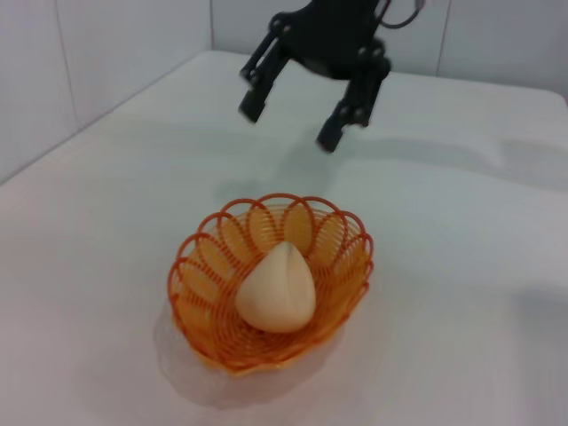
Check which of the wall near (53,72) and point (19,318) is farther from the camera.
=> wall near (53,72)
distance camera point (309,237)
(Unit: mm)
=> 417
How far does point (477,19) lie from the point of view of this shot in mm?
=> 773
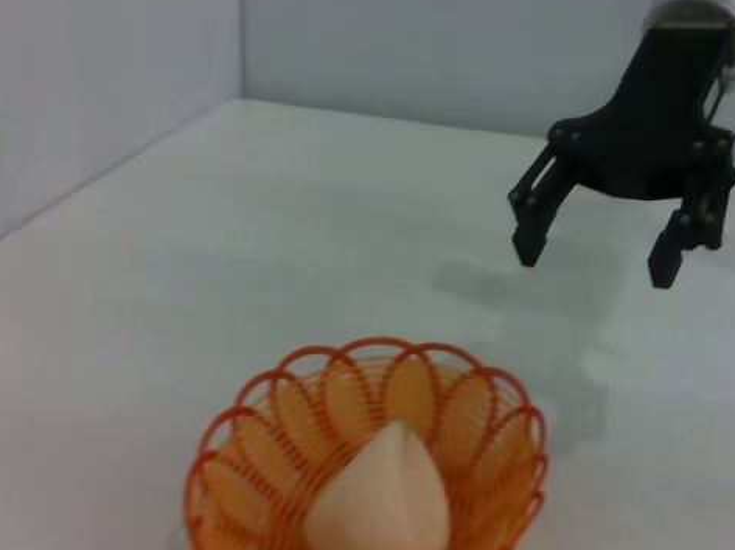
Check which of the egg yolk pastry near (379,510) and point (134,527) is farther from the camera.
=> point (134,527)
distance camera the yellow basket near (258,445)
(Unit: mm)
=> 371
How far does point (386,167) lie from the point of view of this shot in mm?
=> 775
